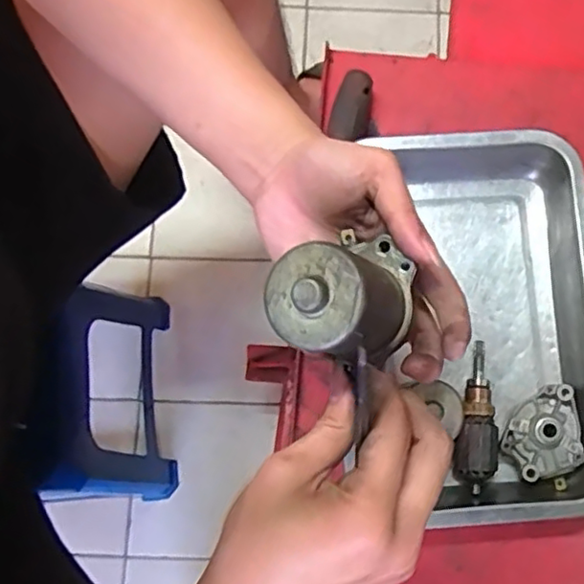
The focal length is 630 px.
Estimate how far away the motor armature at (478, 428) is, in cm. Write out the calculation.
Edge pixels: (482, 341), (465, 485)
True size ≈ 11.8 cm
Apparent size = sqrt((482 - 465)^2 + (485 - 341)^2) = 145 px
Distance from the camera = focal length * true size / apparent size = 630 * 11.8 / 145 = 51.3 cm
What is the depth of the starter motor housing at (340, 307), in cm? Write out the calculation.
Edge pixels: (263, 300), (413, 300)
True size ≈ 7.3 cm
Apparent size = 413 - 263 = 150 px
Distance from the camera = focal length * true size / apparent size = 630 * 7.3 / 150 = 30.7 cm
